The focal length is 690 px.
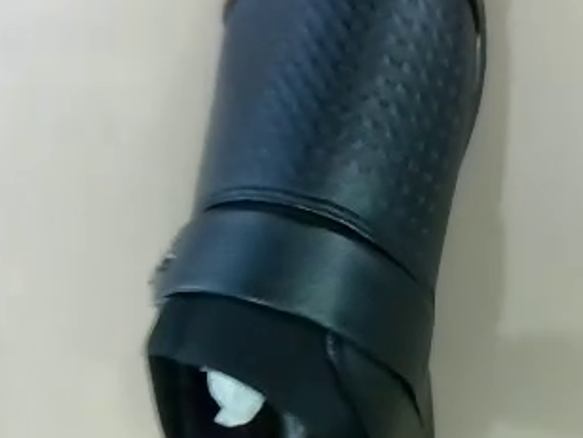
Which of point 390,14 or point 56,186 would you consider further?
point 56,186

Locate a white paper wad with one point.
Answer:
(234, 399)

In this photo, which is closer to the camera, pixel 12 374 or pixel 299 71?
pixel 299 71

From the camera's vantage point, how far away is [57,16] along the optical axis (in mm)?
287

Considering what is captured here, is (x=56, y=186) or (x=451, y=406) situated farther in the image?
(x=56, y=186)

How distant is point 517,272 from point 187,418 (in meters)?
0.113

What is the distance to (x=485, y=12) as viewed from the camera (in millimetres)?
201

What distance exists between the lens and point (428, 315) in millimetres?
176

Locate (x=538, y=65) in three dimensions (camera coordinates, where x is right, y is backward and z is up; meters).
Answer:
(0.074, -0.199, 0.049)

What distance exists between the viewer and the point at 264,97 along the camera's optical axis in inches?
7.04

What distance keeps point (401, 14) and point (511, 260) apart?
0.089 meters

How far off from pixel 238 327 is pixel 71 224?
17.4 cm

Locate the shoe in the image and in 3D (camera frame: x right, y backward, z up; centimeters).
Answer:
(338,124), at (1.1, -16.9, 2.4)

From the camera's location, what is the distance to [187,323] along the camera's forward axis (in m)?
0.162

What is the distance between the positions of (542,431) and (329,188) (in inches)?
4.84

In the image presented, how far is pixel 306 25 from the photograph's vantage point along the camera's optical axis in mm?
179

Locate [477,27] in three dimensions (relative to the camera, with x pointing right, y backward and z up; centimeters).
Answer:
(5.3, -19.2, 5.7)

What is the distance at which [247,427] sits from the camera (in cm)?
19.6

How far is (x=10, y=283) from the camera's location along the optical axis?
336 mm
